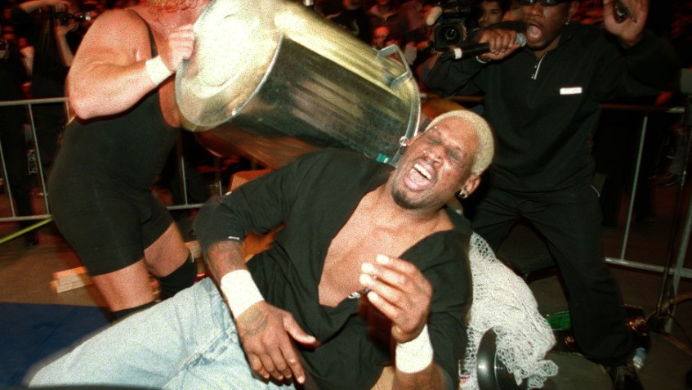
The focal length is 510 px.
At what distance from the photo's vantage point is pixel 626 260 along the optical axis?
448 centimetres

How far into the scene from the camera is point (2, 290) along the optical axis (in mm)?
3892

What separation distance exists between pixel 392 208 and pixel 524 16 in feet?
4.47

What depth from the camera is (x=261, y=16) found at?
2.02 m

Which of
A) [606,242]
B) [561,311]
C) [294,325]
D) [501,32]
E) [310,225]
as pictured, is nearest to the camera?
[294,325]

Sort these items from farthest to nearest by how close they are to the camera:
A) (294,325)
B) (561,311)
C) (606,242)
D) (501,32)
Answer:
1. (606,242)
2. (561,311)
3. (501,32)
4. (294,325)

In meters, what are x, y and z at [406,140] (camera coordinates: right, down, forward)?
(0.28, -0.25, 2.34)

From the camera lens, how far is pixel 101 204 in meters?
2.00

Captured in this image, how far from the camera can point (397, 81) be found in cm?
232

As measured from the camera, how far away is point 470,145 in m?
2.02

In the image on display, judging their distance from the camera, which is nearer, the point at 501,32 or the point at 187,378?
the point at 187,378

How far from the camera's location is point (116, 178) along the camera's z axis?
2.04 metres

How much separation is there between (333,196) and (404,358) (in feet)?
2.44

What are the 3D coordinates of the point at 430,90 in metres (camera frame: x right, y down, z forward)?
(0.50, -0.61, 2.98)

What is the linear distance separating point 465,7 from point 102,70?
1.88 metres

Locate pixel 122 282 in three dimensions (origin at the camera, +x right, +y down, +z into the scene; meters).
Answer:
(-0.92, 0.36, 2.07)

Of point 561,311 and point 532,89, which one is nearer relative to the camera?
point 532,89

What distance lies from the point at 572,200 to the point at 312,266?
1562 mm

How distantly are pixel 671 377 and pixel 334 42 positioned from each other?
282 cm

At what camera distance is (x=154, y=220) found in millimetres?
2400

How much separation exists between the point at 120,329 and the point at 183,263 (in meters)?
0.77

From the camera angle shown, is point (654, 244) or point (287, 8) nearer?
point (287, 8)

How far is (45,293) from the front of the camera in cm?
385
